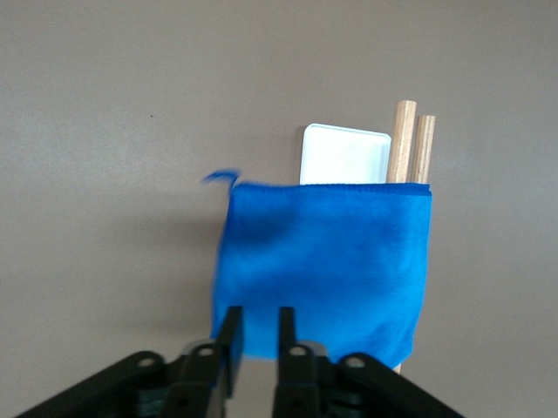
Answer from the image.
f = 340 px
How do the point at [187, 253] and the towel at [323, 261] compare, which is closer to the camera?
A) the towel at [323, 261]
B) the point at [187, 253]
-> A) the towel at [323, 261]
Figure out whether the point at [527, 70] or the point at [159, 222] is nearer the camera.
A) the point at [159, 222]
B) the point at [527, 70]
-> A) the point at [159, 222]
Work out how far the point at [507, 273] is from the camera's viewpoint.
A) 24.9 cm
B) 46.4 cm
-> B) 46.4 cm
